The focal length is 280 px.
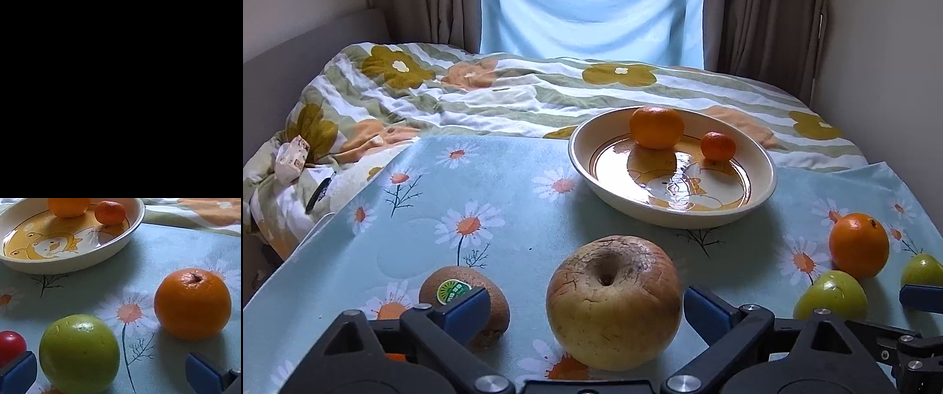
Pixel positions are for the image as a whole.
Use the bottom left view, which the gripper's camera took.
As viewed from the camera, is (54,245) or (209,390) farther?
(54,245)

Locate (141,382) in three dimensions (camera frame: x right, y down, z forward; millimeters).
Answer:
(16, 63, 194)

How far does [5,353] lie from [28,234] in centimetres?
20.6

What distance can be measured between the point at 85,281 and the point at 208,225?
512 millimetres

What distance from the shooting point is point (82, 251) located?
309 mm

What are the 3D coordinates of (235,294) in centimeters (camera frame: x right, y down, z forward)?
(11.1, -0.1, 25.2)

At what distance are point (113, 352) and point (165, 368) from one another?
5.3 cm

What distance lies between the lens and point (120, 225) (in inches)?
13.43

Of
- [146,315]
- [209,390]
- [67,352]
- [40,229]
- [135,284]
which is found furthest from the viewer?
[40,229]

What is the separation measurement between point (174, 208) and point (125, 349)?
2.014 ft

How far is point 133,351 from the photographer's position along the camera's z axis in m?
0.215

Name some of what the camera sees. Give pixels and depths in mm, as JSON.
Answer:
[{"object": "green apple", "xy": [79, 353], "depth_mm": 161}, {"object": "large tangerine", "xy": [68, 200], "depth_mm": 344}, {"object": "small red fruit", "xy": [5, 347], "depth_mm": 193}]

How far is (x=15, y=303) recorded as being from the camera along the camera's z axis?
0.264m

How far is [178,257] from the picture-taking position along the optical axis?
30.0cm

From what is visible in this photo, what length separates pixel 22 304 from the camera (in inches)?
10.34

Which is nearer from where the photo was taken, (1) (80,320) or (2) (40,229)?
(1) (80,320)

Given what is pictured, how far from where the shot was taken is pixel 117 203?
33.2 centimetres

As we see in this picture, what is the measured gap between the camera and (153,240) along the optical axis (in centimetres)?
32.8
